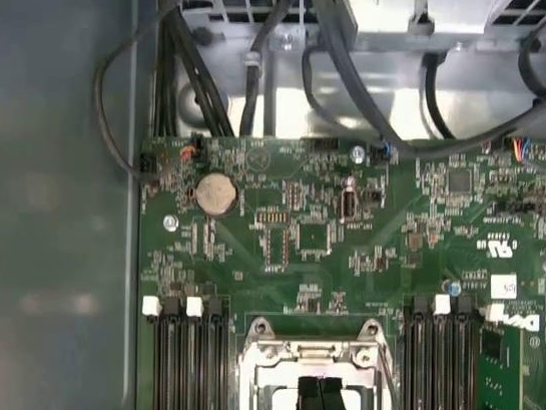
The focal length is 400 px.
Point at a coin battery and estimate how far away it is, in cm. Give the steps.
Pixel: (216, 193)
Edge pixels: (201, 179), (231, 209)
Size in pixels = √((231 − 201)² + (209 − 179)²) = 42 px
Actual size ≈ 2.1 cm
Distance = focal length × actual size / size in pixels = 400 × 2.1 / 42 = 20.0 cm
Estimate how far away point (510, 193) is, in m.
0.20
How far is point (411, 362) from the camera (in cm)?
19.6
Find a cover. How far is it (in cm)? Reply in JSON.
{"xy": [316, 349], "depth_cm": 19.4}
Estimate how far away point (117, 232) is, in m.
0.18
